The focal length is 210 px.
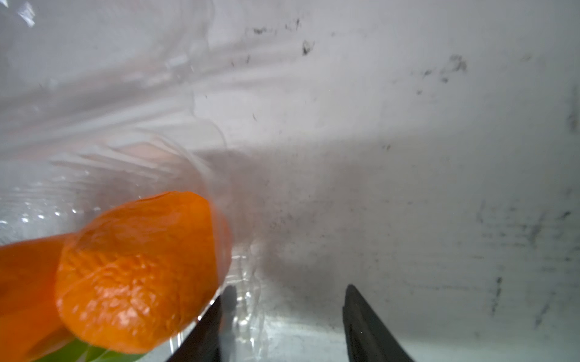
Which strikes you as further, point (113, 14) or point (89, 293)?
point (113, 14)

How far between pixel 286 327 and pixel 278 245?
41mm

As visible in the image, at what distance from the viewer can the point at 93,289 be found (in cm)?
6.8

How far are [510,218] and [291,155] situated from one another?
0.358 ft

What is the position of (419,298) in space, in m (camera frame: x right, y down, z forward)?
(0.065, 0.055, 0.103)

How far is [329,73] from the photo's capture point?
0.110 meters

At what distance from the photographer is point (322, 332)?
4.30 inches

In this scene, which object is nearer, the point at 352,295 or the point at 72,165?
the point at 352,295

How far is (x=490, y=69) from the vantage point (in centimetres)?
10.0

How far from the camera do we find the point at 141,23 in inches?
4.90

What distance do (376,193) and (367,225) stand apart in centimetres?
1.6

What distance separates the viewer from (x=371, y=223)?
0.106 meters

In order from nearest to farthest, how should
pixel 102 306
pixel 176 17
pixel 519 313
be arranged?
pixel 102 306
pixel 519 313
pixel 176 17

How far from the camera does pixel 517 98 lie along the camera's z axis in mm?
98

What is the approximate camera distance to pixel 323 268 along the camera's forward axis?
4.31 inches

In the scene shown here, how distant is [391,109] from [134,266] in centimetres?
12.6

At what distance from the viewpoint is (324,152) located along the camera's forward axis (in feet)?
0.360

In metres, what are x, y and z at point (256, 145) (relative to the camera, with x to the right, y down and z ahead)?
(-0.018, -0.019, 0.114)

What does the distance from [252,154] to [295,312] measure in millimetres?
83

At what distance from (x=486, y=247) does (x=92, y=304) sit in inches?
6.43

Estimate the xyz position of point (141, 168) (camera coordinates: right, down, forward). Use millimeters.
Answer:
(-90, -7, 123)

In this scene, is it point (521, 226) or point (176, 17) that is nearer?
point (521, 226)

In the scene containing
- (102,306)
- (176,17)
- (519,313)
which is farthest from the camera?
(176,17)
